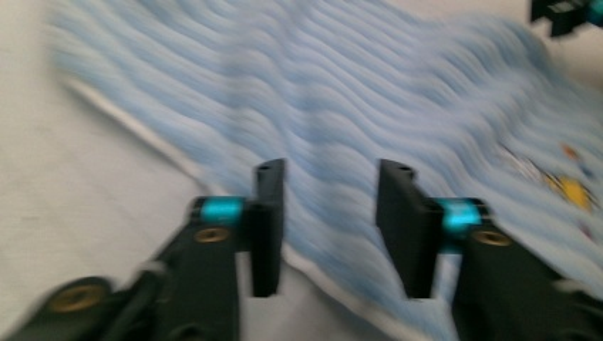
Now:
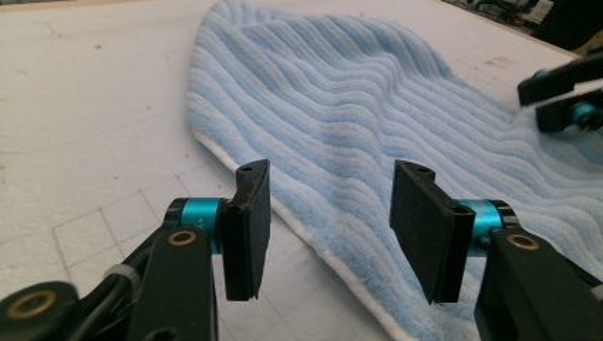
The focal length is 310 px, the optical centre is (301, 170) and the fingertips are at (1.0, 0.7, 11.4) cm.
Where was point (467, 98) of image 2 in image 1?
[383, 18]
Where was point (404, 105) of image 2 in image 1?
[314, 29]
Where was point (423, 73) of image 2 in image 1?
out of view
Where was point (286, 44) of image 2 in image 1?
out of view
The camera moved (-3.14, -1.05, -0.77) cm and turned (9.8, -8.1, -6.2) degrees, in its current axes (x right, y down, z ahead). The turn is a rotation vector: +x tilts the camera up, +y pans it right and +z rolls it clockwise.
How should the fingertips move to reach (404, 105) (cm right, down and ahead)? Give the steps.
Match in image 1: (314, 29)
Lens distortion: small
Without the rotation = (314, 29) rotated by (-9.8, 8.1, 6.2) degrees = (368, 91)
Shift in x = 368 - 404 = -36 px
Pixels from centre = 368 - 301 = 67 px
Depth = (focal length * move right - pixels from centre * move ahead) / shift = (310 * (-3.14) - 67 * (-0.77)) / (-36) = (-973.4 - (-51.59)) / (-36) = -921.81 / (-36) = 25.6 cm
Right of the camera = (x - centre x) * depth / focal length = (404 - 301) * 25.6 / 310 = 8.5 cm
Down from the camera = (y - centre y) * depth / focal length = (105 - 170) * 25.6 / 310 = -5.4 cm
Offset = (right, down, depth) - fingertips = (8.5, -5.4, 25.6) - (1.0, 0.7, 11.4) = (7.5, -6.1, 14.2) cm
Between the fingers? no
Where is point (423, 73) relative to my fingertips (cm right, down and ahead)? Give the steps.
Match in image 1: out of view, so can't triangulate
Depth by eye ~ 29.4 cm
Right of the camera = (x - centre x) * depth / focal length = (423 - 301) * 29.4 / 310 = 11.6 cm
Down from the camera = (y - centre y) * depth / focal length = (73 - 170) * 29.4 / 310 = -9.2 cm
Offset = (right, down, depth) - fingertips = (11.6, -9.2, 29.4) - (1.0, 0.7, 11.4) = (10.6, -9.9, 18.0) cm
Between the fingers? no
